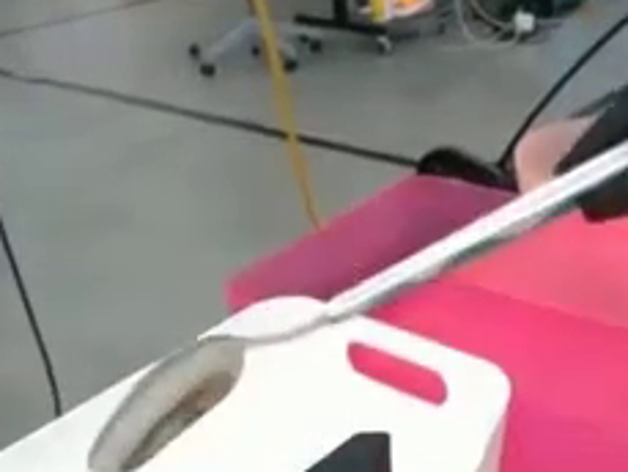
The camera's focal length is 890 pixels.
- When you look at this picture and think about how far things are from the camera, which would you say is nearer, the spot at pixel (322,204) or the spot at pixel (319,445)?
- the spot at pixel (319,445)
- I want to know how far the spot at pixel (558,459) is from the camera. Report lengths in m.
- 0.37 m
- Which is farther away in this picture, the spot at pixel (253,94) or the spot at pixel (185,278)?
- the spot at pixel (253,94)
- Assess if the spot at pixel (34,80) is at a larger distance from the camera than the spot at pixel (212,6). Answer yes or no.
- no
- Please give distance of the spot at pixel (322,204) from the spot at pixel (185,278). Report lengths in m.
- 0.56 m
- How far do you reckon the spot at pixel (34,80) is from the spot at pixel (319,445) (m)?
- 4.21 m
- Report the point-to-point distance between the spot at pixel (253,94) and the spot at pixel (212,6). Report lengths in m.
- 1.50 m
